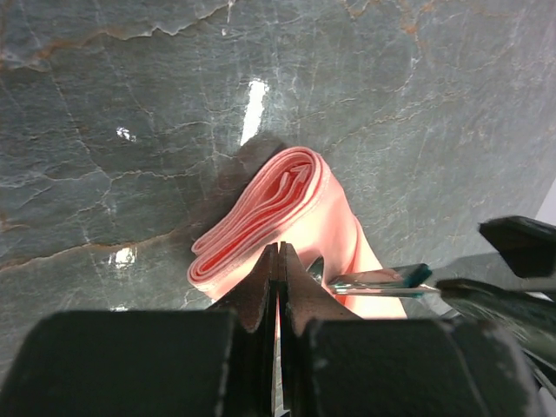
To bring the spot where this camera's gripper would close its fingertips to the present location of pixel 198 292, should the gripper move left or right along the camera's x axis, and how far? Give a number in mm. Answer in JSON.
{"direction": "left", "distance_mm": 39}

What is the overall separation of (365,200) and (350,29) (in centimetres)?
10.8

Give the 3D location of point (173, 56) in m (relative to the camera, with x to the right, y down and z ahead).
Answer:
(-0.037, -0.052, 0.115)

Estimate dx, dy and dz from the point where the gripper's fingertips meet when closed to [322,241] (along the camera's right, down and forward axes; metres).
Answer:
(0.023, -0.002, 0.031)

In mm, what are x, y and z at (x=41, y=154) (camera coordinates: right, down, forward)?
(-73, -17, 102)

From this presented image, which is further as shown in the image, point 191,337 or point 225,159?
point 225,159

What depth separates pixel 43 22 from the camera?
0.090 m

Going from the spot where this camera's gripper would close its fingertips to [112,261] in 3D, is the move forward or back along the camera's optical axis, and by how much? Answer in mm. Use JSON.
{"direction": "back", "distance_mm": 19}

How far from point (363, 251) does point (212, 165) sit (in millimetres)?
111

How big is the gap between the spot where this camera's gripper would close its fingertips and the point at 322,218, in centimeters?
3.5

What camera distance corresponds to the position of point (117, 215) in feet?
0.408

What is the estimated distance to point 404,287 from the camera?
123mm

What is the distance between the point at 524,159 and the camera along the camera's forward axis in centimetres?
44.3

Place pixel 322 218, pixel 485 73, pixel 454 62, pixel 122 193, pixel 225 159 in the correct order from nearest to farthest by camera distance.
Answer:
pixel 122 193
pixel 225 159
pixel 322 218
pixel 454 62
pixel 485 73

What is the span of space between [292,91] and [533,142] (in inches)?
17.12

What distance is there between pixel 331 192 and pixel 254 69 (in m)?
0.068

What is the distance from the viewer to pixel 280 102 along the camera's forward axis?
0.151m

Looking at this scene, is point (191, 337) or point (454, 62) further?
point (454, 62)

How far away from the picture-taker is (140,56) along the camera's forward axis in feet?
0.354

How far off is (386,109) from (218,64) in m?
0.116

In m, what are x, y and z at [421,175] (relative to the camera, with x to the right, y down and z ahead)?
(0.110, -0.027, 0.269)

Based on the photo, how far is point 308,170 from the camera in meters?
0.152

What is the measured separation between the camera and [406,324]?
0.034 meters

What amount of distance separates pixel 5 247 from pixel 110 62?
66 millimetres

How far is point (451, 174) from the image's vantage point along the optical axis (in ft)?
1.004

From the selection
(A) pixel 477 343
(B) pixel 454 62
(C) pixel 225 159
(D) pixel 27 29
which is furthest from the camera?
(B) pixel 454 62

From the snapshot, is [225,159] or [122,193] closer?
[122,193]
